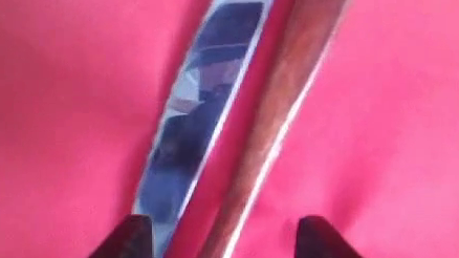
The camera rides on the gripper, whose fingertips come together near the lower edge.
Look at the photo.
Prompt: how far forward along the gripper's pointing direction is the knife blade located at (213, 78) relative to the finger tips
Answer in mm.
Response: 34

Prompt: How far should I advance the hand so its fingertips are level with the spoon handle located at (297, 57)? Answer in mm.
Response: 34

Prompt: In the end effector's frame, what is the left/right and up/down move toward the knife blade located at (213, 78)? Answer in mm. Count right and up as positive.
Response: -3, +32

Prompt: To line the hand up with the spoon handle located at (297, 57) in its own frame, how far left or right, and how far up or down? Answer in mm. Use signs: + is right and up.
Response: +19, +38

